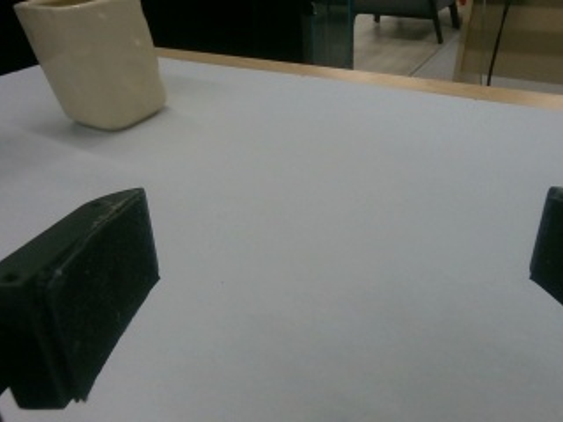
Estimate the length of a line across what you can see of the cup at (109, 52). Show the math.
Actual span ≈ 9.9 cm
Endpoints: (45, 74), (150, 39)
Span in pixels = √((150 - 45)² + (74 - 39)²) = 111 px
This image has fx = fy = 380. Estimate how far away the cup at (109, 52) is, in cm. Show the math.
Depth = focal length · actual span / span in pixels = 380 · 9.9 / 111 = 33.9 cm
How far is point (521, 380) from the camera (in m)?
0.155
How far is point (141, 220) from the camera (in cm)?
8.3
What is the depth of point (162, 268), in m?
0.219
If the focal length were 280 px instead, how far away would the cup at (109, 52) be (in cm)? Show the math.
Depth = focal length · actual span / span in pixels = 280 · 9.9 / 111 = 25.0 cm
